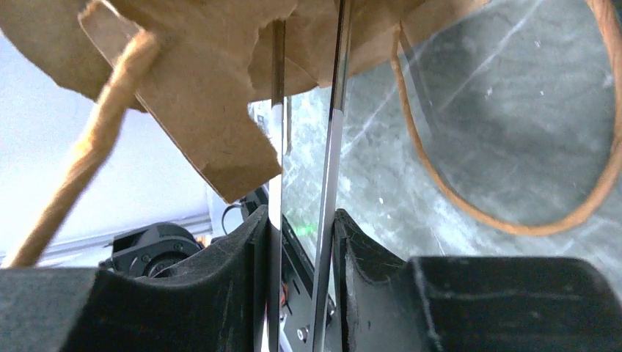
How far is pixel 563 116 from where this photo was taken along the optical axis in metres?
0.11

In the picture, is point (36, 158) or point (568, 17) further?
point (36, 158)

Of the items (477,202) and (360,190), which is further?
(360,190)

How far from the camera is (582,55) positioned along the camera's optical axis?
0.336 feet

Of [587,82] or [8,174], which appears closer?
[587,82]

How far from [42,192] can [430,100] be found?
568 mm

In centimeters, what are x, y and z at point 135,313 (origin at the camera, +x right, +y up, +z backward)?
(-2.1, -1.6, -3.7)

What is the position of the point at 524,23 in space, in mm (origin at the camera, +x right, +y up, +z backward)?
(76, 55, -116)

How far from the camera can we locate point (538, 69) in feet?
0.37

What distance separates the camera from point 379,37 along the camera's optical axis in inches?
6.61

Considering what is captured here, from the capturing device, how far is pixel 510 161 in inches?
4.99

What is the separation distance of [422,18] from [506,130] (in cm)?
6.7

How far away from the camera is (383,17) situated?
0.16m

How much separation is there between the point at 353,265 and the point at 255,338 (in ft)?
0.12

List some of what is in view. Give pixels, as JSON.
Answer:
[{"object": "clear packet", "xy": [309, 169]}]

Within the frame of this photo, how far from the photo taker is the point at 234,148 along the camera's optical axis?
0.294 ft

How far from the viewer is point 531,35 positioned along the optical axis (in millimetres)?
114
